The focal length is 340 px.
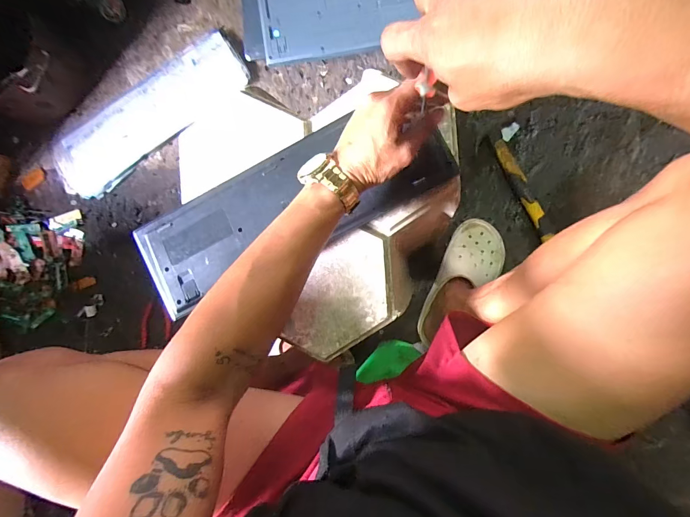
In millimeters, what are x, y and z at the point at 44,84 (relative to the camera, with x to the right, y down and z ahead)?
(-579, -336, 658)

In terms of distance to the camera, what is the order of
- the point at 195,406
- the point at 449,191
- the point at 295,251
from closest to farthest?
1. the point at 195,406
2. the point at 295,251
3. the point at 449,191

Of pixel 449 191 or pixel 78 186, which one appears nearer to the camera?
pixel 449 191

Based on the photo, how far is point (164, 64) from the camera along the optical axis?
0.725 m

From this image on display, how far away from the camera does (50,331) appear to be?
725 millimetres

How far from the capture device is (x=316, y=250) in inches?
13.63

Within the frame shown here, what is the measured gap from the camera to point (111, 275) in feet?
2.406

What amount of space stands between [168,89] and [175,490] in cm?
75.1

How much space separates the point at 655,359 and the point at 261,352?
1.083 ft

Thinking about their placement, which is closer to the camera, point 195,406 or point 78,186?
point 195,406

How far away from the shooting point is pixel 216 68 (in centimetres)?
70.3

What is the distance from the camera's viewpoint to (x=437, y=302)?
0.613 metres

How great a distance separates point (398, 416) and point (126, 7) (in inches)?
35.88

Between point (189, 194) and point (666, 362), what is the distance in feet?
1.870

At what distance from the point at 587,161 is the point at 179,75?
83.4cm

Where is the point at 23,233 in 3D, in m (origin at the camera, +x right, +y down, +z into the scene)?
(-0.670, -0.052, 0.711)

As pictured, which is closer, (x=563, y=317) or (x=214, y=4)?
(x=563, y=317)

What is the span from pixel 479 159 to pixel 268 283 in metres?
0.532

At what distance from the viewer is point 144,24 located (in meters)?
0.730

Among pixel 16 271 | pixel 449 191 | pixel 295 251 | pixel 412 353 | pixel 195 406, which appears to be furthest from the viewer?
pixel 16 271

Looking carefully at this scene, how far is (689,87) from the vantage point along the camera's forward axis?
136mm

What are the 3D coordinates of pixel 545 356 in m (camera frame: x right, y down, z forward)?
(0.200, 0.098, 0.339)

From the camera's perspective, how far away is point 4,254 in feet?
2.307
